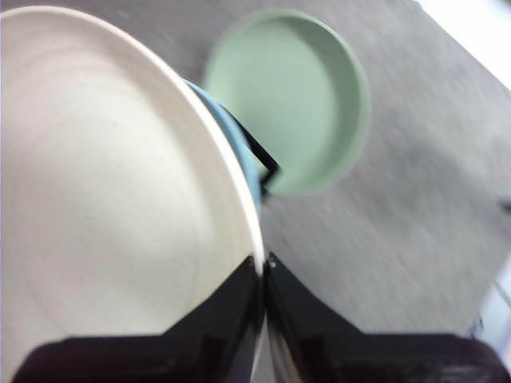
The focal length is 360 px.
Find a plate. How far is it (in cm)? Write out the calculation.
Location: (283, 72)
Edge pixels: (246, 19), (343, 173)
Span in the image = √((343 − 246)² + (173 − 19)²) = 182 px
Actual span ≈ 19.0 cm
Distance from the camera = focal length × actual span / span in the image = 360 × 19.0 / 182 = 37.6 cm
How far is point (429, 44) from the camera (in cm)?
73.5
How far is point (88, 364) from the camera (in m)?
0.05
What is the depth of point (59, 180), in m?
0.17
